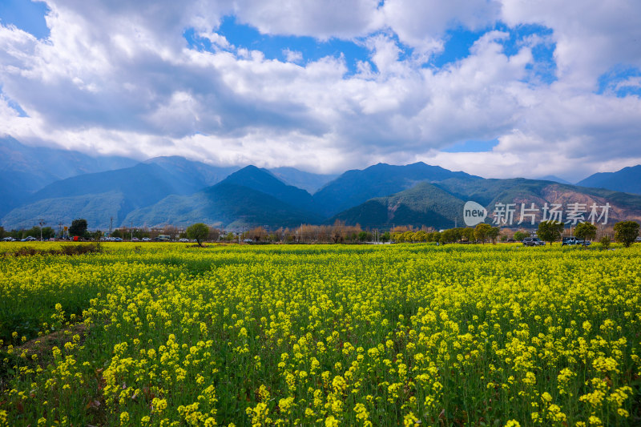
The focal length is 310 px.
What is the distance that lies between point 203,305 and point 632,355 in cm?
1058

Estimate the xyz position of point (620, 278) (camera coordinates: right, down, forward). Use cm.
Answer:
(1218, 263, 1244)

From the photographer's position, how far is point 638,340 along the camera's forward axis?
21.4 ft

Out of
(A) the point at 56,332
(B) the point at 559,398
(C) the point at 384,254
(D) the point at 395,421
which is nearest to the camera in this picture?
(D) the point at 395,421

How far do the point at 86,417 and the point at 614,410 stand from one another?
8.11m

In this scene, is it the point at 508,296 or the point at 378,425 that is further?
the point at 508,296

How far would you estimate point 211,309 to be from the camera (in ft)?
32.6

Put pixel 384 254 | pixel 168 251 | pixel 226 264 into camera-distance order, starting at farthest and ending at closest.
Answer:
1. pixel 168 251
2. pixel 384 254
3. pixel 226 264

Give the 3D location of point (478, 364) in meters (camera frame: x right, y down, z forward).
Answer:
(3.15, 3.02, 6.11)

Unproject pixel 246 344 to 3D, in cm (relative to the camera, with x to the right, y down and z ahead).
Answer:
(-152, 267, 627)

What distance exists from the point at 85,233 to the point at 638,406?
304 ft

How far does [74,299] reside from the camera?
36.2 feet

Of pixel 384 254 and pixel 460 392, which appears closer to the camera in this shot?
pixel 460 392

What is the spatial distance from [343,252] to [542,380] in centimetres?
2627

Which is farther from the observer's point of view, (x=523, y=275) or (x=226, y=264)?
(x=226, y=264)

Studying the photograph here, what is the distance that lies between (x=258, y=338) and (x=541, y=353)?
5.91 metres

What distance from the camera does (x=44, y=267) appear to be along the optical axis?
61.5 feet

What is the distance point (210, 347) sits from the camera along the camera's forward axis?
6.95 meters

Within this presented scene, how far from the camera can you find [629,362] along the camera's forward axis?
5.76 m

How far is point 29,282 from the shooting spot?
12758 mm

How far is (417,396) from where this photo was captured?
484 cm

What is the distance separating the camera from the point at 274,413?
4.72 m

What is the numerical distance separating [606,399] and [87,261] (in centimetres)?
2805
